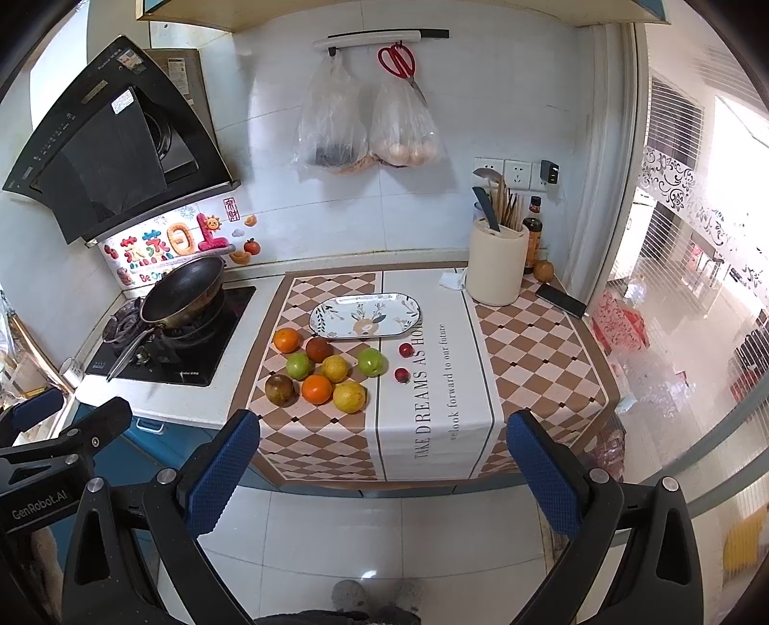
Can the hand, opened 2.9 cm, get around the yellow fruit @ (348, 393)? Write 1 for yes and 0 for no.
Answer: 0
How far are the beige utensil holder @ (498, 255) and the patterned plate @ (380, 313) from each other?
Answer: Approximately 33.3 cm.
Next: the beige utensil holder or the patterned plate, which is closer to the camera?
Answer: I'd say the beige utensil holder.
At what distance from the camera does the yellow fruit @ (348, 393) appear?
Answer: Somewhere near 55.2 cm.
